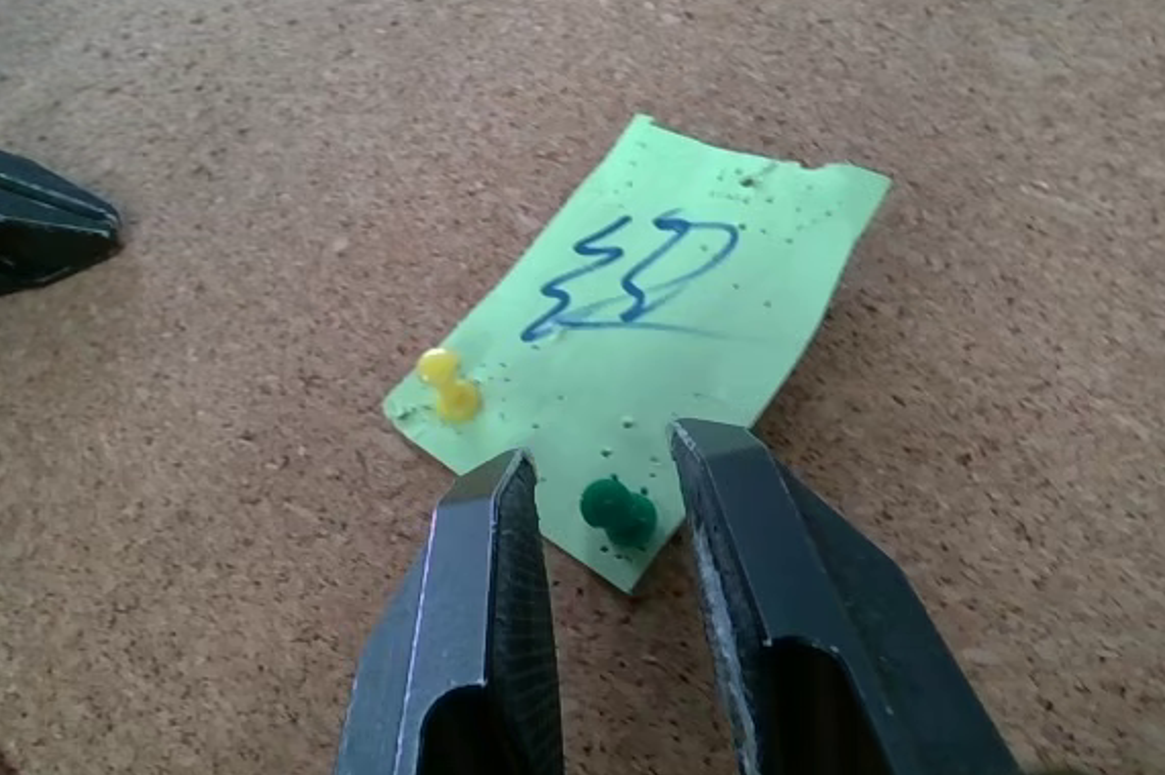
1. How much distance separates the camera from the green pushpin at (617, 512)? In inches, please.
About 4.6 in.
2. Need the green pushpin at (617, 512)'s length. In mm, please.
Around 12 mm long.
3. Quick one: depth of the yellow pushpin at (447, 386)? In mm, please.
The camera is 134 mm from the yellow pushpin at (447, 386).
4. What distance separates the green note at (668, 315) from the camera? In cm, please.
It's roughly 13.9 cm from the lens.
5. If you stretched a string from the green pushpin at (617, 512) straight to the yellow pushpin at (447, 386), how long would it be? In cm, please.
approx 3.7 cm
